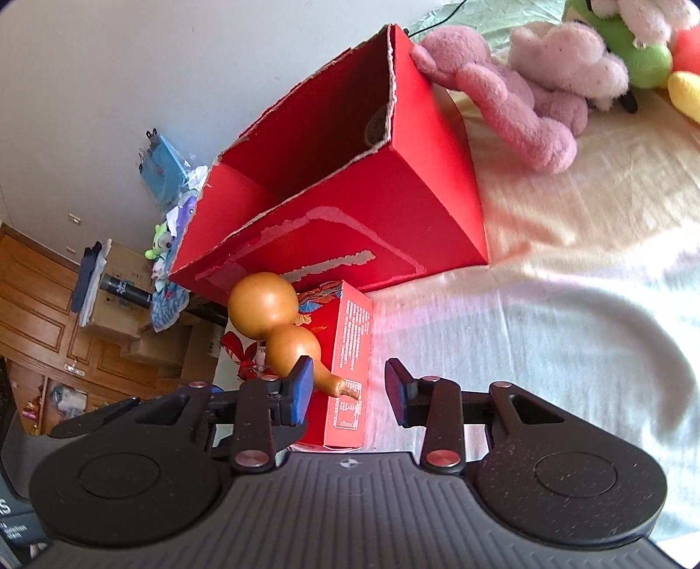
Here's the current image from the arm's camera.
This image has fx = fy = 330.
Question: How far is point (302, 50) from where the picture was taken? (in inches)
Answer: 23.7

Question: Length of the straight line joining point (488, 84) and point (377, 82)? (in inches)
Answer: 5.6

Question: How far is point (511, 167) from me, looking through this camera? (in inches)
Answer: 9.6

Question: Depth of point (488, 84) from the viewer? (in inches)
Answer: 7.2

